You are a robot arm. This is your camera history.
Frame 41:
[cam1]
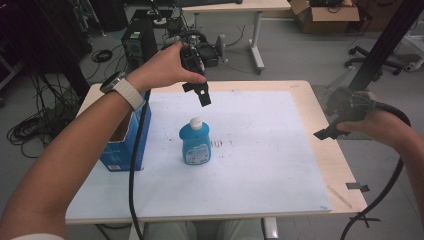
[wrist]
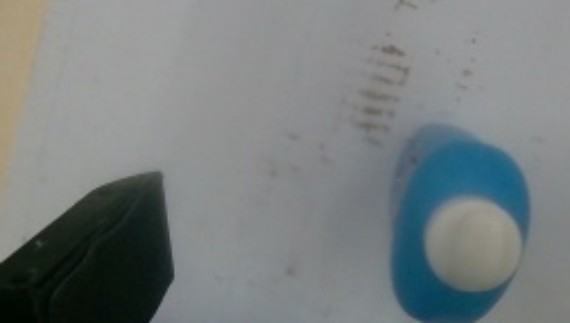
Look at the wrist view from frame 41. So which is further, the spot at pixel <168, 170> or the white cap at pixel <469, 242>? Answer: the spot at pixel <168, 170>
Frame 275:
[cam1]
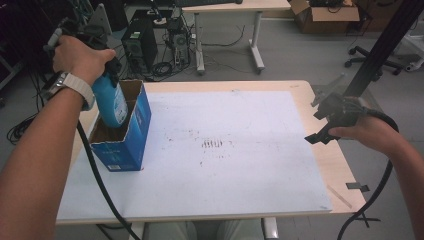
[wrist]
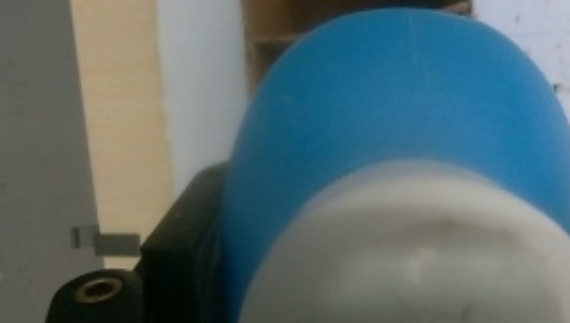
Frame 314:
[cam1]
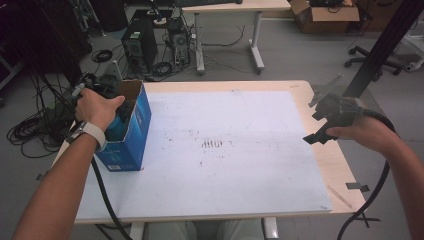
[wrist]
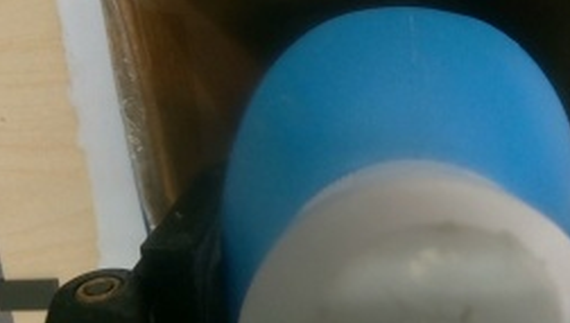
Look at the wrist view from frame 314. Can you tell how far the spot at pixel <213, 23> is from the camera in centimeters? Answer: approximately 14.1 centimeters
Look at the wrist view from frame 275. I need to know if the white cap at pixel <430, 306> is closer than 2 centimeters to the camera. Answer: no
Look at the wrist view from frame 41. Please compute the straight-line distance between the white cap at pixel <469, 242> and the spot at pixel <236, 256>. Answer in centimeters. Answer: approximately 24.6 centimeters
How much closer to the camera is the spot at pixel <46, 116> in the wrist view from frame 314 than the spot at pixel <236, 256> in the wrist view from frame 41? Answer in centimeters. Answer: 7.3 centimeters
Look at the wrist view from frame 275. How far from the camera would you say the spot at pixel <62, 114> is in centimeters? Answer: approximately 120.6 centimeters
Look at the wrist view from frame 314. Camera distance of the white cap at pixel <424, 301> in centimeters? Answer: approximately 5.4 centimeters
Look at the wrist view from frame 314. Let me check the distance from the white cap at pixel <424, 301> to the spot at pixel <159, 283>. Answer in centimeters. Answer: approximately 4.0 centimeters
